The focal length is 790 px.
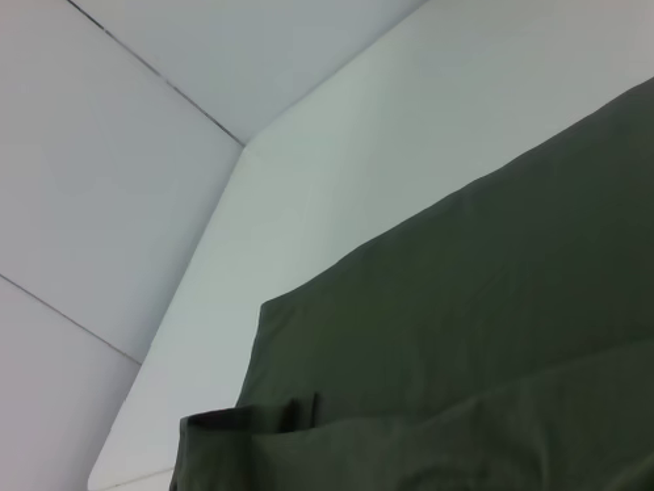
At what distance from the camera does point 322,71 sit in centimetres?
108.0

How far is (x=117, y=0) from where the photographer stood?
3.420ft

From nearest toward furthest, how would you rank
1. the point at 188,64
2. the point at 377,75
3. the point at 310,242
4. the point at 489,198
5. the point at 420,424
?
the point at 420,424
the point at 489,198
the point at 310,242
the point at 377,75
the point at 188,64

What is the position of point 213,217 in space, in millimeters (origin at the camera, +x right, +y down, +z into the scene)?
(-161, -40, 1122)

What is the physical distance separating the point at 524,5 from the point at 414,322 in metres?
0.36

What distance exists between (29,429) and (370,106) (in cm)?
52.9

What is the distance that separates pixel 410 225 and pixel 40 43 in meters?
0.61

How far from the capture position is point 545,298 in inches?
18.82

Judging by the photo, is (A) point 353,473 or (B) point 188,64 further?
(B) point 188,64

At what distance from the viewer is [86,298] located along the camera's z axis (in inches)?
38.59

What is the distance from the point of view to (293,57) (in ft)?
3.51

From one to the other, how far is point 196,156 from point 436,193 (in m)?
0.56

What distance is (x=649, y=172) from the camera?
479mm

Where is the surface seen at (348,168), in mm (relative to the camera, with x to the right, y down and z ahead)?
(23, -82, 846)

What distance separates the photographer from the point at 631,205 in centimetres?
47.3

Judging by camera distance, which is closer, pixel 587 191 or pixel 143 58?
pixel 587 191

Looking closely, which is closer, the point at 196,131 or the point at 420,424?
the point at 420,424

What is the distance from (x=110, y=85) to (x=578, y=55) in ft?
2.18

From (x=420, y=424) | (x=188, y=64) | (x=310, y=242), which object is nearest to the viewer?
(x=420, y=424)

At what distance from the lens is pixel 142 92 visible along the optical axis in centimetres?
110.7

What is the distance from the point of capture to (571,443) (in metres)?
0.40

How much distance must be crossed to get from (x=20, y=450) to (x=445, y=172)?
0.56 meters

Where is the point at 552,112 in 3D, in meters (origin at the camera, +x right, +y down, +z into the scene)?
(0.169, -0.100, 0.606)
